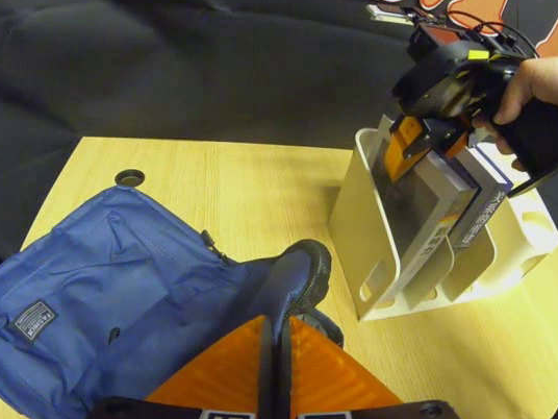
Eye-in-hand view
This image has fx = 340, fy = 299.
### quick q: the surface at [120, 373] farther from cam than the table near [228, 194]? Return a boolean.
false

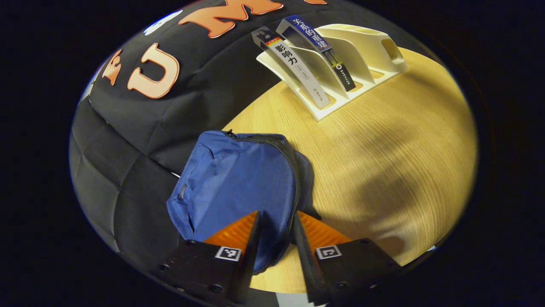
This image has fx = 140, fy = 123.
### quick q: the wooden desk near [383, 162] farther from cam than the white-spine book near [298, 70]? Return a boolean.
false

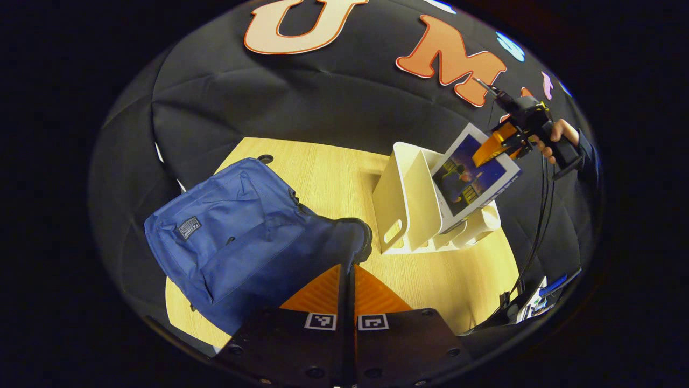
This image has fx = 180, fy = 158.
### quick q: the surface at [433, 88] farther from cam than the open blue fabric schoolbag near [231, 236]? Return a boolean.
true

